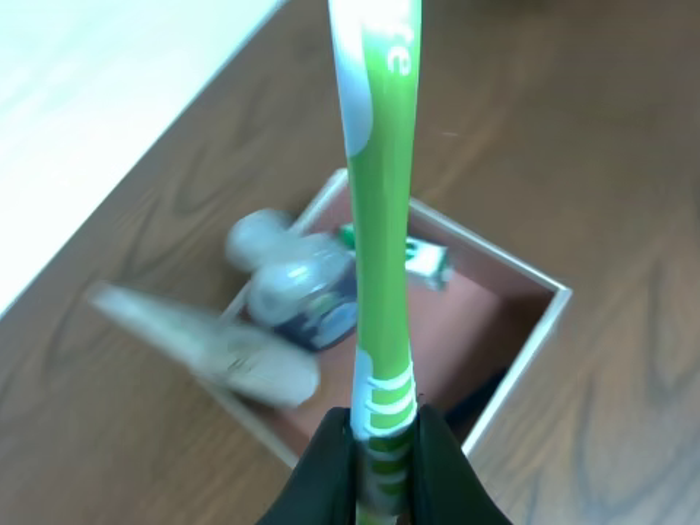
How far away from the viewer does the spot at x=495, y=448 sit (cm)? 35.1 cm
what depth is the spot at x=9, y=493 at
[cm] 45.1 cm
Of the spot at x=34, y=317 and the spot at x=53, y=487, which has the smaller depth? the spot at x=53, y=487
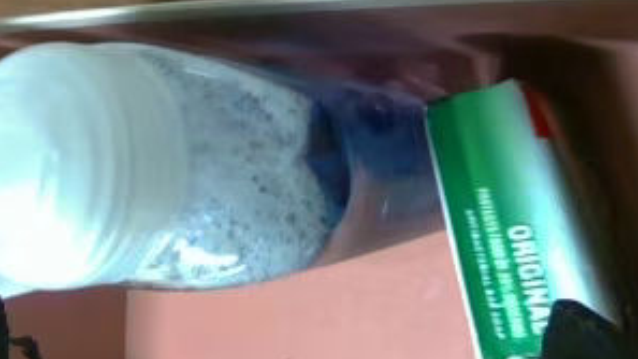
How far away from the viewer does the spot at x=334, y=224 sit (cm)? 13.7 cm
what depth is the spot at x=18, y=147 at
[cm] 9.8 cm
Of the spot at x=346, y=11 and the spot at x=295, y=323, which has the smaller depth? the spot at x=346, y=11
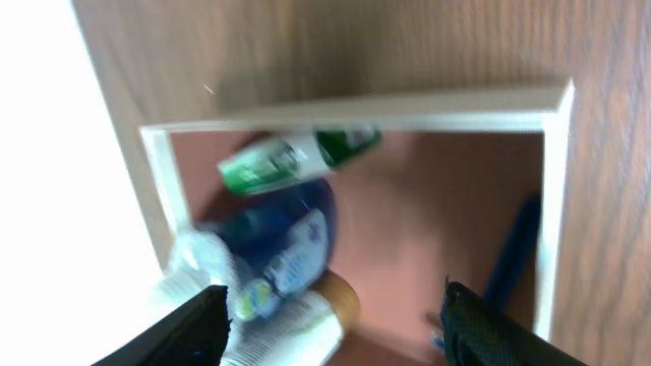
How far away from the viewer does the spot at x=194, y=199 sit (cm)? 21.0 cm
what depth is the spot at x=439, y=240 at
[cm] 19.7 cm
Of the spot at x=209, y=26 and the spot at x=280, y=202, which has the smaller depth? the spot at x=280, y=202
